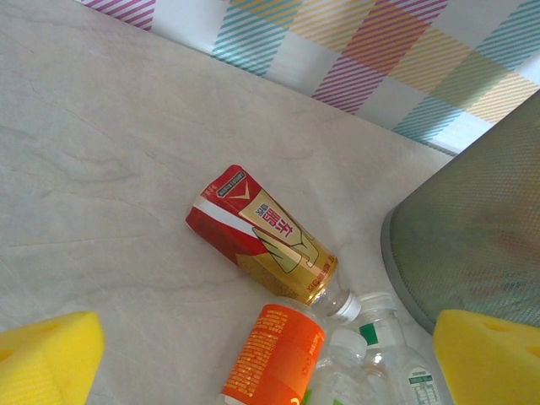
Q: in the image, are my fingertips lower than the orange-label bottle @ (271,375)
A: No.
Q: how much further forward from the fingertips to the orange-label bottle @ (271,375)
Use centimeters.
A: Around 8.8 cm forward.
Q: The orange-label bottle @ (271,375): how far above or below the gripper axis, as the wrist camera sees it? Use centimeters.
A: Estimate: 13.9 cm down.
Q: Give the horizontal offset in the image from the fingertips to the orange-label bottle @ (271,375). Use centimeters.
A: Around 0.4 cm right.
